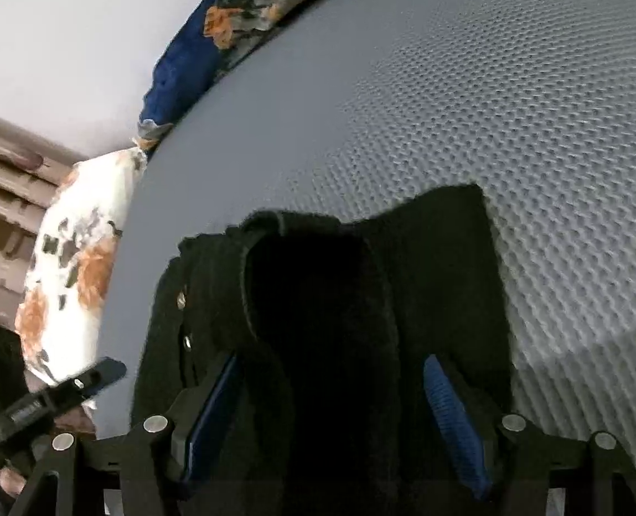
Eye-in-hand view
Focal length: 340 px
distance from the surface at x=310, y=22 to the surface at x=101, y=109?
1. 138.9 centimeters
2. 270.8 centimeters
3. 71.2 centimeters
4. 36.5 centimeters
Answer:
3
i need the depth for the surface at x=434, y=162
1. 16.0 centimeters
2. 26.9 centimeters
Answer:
1
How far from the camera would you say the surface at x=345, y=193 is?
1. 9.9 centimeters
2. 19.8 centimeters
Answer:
2
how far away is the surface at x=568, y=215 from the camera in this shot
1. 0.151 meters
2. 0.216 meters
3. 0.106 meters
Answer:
3
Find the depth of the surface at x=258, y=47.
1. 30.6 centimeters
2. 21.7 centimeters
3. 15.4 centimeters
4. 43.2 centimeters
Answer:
4
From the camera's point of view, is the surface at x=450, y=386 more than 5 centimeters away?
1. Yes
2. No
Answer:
1
